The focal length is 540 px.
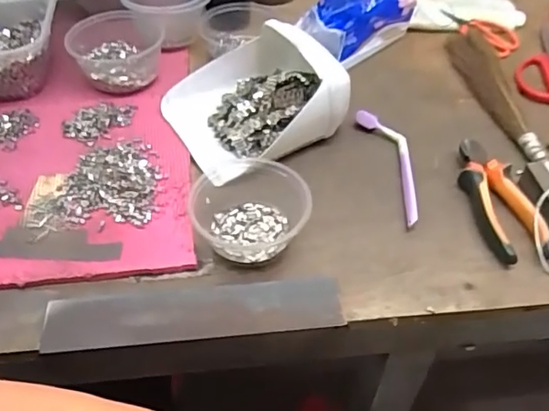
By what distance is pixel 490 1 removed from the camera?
2.536ft

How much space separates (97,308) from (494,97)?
19.48 inches

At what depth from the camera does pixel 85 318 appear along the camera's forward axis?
17.36 inches

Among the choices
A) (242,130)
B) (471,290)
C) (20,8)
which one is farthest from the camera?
(20,8)

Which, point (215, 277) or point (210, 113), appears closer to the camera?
point (215, 277)

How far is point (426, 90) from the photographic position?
66.8 cm

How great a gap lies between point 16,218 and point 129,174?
0.115m

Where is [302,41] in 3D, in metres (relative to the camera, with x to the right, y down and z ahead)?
(0.031, -0.181, 0.596)

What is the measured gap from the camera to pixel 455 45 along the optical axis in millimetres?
711

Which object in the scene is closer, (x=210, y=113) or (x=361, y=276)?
(x=361, y=276)

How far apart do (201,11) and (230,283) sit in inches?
15.93

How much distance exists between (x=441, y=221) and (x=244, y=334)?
0.746ft

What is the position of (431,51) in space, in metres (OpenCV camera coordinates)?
(0.211, -0.206, 0.732)

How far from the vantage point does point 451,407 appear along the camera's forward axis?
3.847 feet

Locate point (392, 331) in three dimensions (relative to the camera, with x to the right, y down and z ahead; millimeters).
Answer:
(102, 110, 473)

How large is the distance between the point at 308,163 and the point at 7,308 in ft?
1.086

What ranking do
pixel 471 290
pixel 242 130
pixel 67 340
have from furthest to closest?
pixel 242 130 > pixel 471 290 > pixel 67 340

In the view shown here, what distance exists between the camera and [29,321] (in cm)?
44.8

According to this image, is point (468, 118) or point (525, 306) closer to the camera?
point (525, 306)

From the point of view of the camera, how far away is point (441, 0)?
0.763 m

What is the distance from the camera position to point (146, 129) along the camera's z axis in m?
0.601

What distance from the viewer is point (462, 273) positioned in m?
0.489

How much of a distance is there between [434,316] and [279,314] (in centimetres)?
13.2
